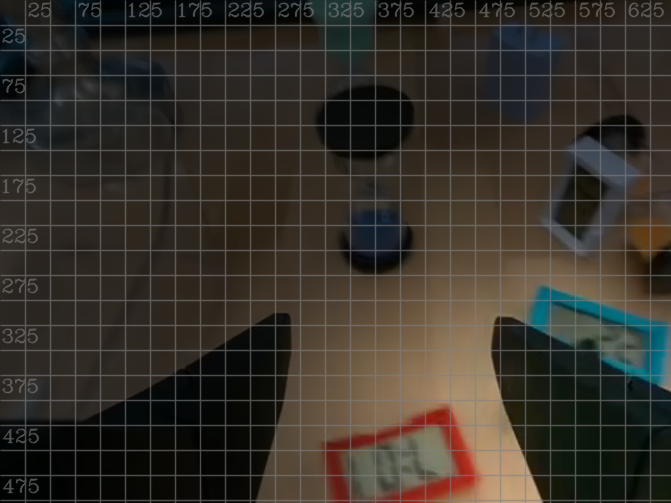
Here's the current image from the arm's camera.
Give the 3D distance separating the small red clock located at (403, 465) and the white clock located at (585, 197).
approx. 167 mm
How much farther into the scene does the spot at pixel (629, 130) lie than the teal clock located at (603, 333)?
approx. 45 mm
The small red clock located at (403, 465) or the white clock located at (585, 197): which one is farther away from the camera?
the white clock
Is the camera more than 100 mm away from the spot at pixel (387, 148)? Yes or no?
yes
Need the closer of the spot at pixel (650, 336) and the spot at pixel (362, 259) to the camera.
the spot at pixel (650, 336)
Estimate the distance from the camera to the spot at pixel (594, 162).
approx. 225 mm
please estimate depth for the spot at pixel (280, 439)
approx. 222 mm
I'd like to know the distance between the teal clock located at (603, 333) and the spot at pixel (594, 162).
approx. 86 mm
